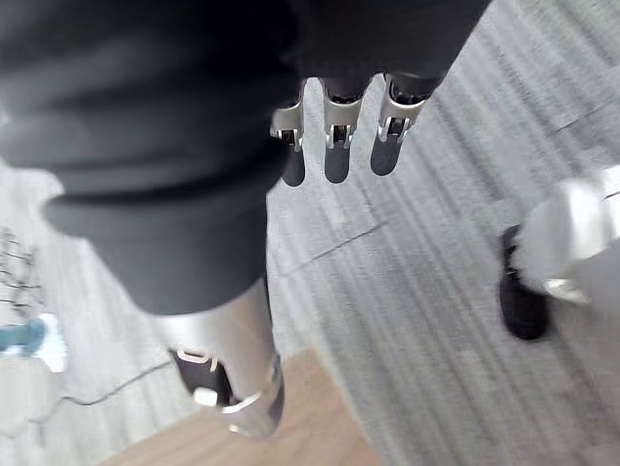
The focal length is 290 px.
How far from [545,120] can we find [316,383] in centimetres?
64.0

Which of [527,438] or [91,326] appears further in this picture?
[91,326]

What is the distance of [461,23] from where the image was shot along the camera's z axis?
0.226 ft

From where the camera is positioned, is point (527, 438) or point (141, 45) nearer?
point (141, 45)

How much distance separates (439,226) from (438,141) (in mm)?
167

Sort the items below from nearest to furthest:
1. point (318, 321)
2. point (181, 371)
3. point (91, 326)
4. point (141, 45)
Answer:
point (141, 45) → point (181, 371) → point (318, 321) → point (91, 326)

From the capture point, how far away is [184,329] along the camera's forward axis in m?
0.061

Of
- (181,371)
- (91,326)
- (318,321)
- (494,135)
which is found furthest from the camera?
(91,326)

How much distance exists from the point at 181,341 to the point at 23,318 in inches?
74.54

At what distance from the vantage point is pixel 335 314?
2.144 feet

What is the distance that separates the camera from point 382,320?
1.993 feet

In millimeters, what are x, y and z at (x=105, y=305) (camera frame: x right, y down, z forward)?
(-771, 274, 1087)

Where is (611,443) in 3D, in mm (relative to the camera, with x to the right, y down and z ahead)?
(463, 323, 436)

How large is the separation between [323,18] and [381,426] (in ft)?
2.296

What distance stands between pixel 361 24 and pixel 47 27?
53 mm

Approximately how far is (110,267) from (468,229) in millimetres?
598

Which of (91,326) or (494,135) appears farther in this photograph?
(91,326)

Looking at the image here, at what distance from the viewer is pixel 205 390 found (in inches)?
2.85

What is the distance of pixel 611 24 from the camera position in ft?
1.619

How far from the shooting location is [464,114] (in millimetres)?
580

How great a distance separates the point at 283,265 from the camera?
2.382 ft

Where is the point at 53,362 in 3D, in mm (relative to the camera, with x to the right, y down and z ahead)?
(-1085, 548, 1197)

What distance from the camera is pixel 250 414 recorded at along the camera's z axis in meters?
0.081
